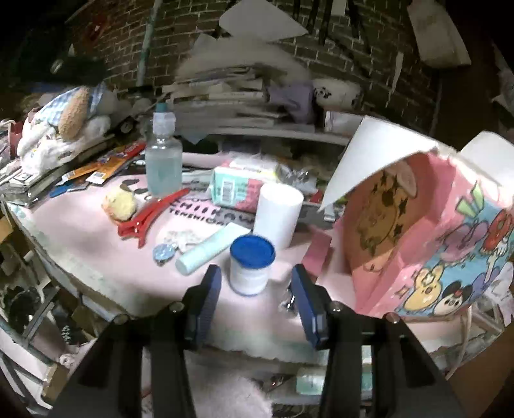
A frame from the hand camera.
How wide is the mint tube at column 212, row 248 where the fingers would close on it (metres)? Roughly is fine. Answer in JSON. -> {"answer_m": 0.02}
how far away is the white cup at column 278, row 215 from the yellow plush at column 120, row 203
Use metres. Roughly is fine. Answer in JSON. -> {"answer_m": 0.16}
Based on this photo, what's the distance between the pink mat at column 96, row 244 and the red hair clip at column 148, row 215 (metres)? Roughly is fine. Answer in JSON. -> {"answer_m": 0.07}
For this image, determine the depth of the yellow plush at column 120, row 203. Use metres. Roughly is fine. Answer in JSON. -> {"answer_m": 0.17}
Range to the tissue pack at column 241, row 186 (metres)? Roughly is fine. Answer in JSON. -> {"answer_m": 0.21}
